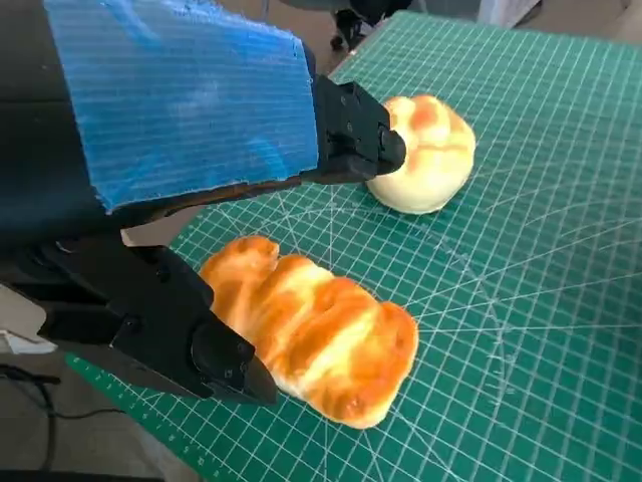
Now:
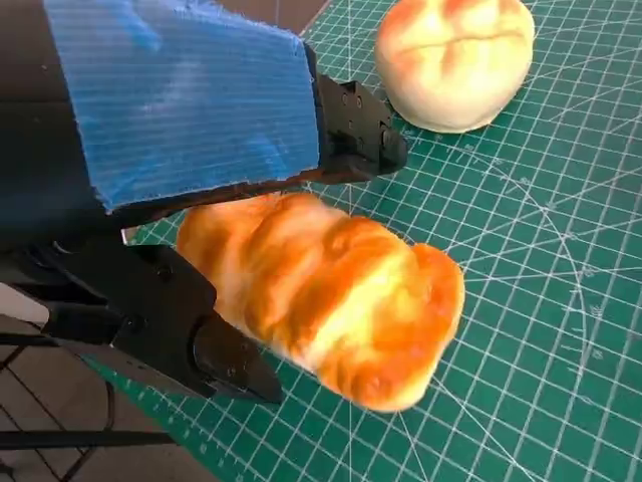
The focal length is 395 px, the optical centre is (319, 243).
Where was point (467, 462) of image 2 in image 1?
[415, 471]
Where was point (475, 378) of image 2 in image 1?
[423, 406]
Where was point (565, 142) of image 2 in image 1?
[495, 228]
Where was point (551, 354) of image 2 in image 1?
[478, 390]
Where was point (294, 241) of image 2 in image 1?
[293, 294]
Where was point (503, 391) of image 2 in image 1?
[442, 416]
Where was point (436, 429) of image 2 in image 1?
[393, 445]
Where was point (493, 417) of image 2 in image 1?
[434, 436]
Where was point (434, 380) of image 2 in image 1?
[392, 407]
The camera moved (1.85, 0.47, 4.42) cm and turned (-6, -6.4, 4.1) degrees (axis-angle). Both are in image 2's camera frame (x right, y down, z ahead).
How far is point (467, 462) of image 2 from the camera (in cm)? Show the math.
Match in image 1: (415, 471)
Lens distortion: small
With the camera's turn undone = (415, 471) rotated by (6, 6.4, -4.1) degrees = (471, 417)
Disparity in y = 417 - 462 = -45 px
Pixels from centre = 417 - 243 = 174 px
Depth = (focal length × move down - pixels from centre × move ahead) / disparity = (395 × 0.47 - 174 × 4.42) / (-45) = (185.65 - 769.08) / (-45) = -583.43 / (-45) = 13.0 cm
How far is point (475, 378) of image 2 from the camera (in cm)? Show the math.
Match in image 1: (423, 406)
Lens distortion: small
With the camera's turn undone = (423, 406) rotated by (6, 6.4, -4.1) degrees = (477, 355)
Disparity in y = 355 - 378 = -23 px
Pixels from centre = 355 - 243 = 112 px
Depth = (focal length × move down - pixels from centre × move ahead) / disparity = (395 × 0.47 - 112 × 4.42) / (-23) = (185.65 - 495.04) / (-23) = -309.39 / (-23) = 13.5 cm
